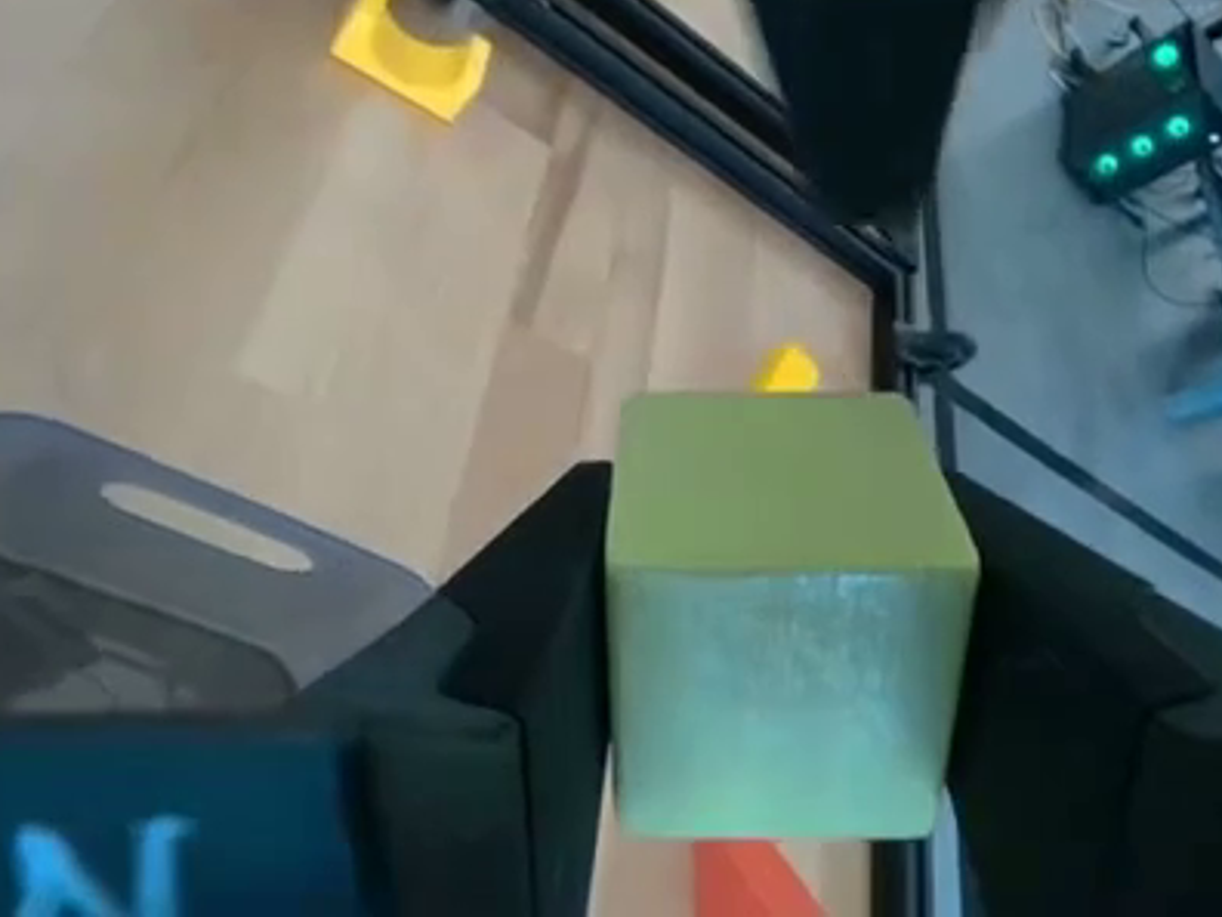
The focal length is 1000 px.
If the yellow block at pixel (436, 72) and the light green block at pixel (791, 572) traded places in a tray, with the yellow block at pixel (436, 72) moving to where the light green block at pixel (791, 572) is, which way in the image would the yellow block at pixel (436, 72) move, left or right?
(1) left
(2) right
2
In pixel coordinates with the origin at the top-left and y increasing downward, which has the smaller y value: the light green block at pixel (791, 572) or the yellow block at pixel (436, 72)?
(1) the light green block
(2) the yellow block
2
From the camera's view, a person staring at the yellow block at pixel (436, 72) hears 'look at the light green block at pixel (791, 572)'. Which way do they turn, left or right?
(1) right
(2) left
1
